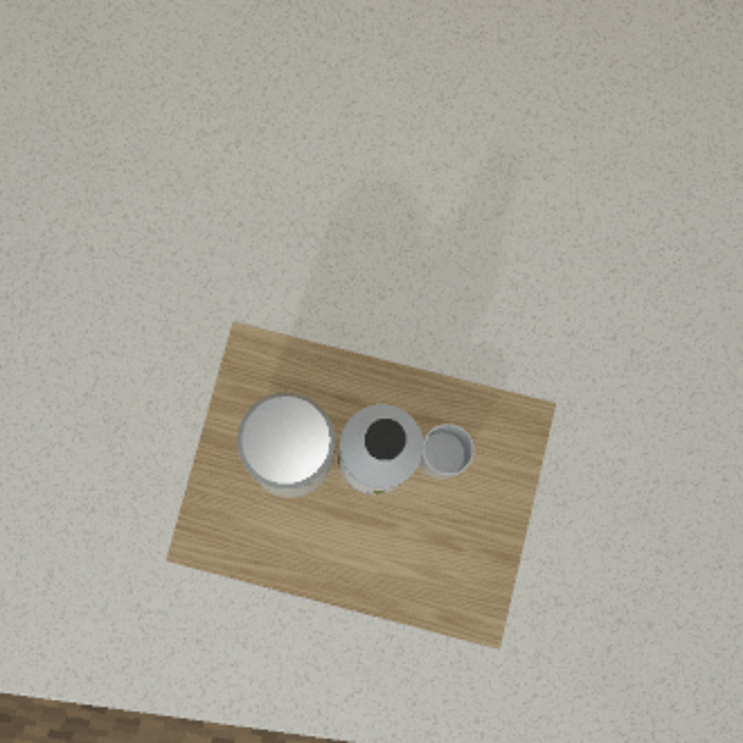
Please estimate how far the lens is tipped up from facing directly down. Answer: 12°
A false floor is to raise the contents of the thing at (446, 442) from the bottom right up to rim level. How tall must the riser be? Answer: 4 centimeters
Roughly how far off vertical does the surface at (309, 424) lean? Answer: 89°
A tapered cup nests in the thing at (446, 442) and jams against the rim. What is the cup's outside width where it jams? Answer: 4 centimeters
